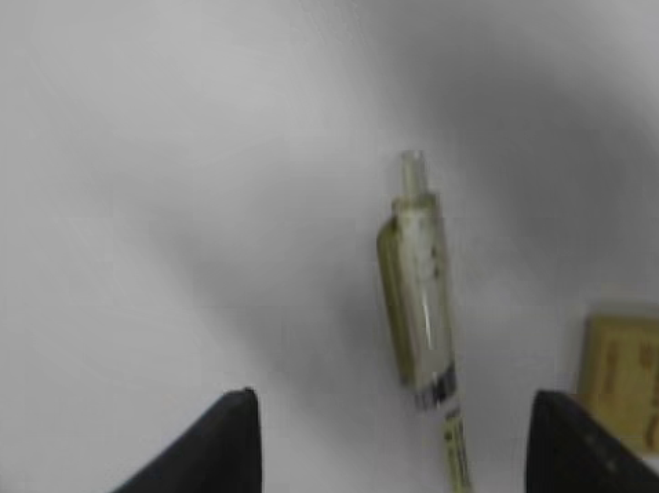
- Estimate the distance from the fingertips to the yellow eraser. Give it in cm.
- Roughly 8.0 cm.
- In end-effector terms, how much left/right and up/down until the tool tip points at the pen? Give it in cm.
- Right 0.5 cm, up 1.9 cm.
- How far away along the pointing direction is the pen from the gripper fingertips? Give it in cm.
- Roughly 5.5 cm.
